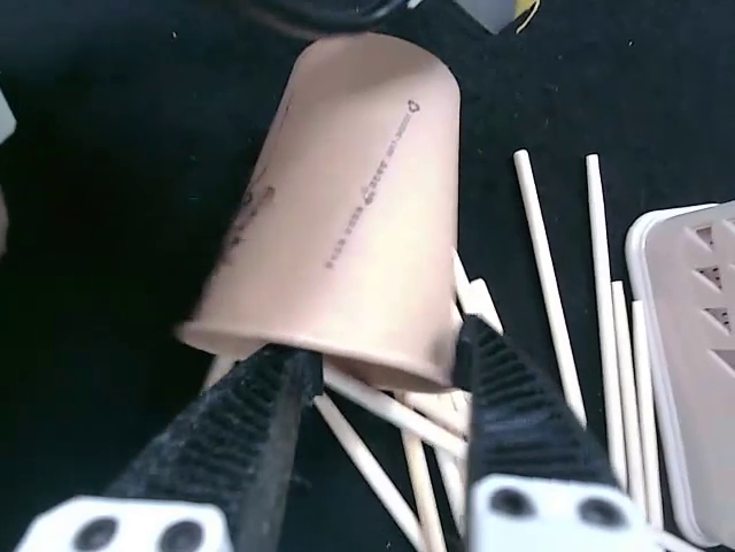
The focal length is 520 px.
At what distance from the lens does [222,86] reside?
0.182 m

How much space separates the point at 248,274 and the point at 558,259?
14.6 centimetres

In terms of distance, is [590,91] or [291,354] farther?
[590,91]

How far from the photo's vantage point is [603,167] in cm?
23.1

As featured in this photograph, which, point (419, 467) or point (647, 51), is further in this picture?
point (647, 51)

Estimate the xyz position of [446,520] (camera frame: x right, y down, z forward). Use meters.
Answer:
(0.031, 0.090, 0.188)

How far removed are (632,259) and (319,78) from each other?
0.534 ft

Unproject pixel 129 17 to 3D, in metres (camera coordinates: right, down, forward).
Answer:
(-0.078, -0.084, 0.175)

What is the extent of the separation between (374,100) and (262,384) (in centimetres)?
7.7

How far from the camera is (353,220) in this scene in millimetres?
118

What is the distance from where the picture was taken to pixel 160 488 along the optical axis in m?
0.084

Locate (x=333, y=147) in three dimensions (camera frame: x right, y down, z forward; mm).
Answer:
(-7, -30, 129)

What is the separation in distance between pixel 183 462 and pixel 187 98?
13.1 cm

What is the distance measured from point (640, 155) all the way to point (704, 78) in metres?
0.065

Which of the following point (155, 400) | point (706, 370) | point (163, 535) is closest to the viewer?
point (163, 535)

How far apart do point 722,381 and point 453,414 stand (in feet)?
0.342

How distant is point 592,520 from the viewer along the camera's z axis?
0.074 m

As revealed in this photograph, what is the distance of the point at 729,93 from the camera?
0.863ft

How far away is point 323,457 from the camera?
177 millimetres

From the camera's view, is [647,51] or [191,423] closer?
[191,423]

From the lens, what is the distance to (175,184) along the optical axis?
0.173 meters

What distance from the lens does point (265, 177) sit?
5.16 inches

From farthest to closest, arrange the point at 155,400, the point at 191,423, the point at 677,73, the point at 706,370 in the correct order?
1. the point at 677,73
2. the point at 706,370
3. the point at 155,400
4. the point at 191,423
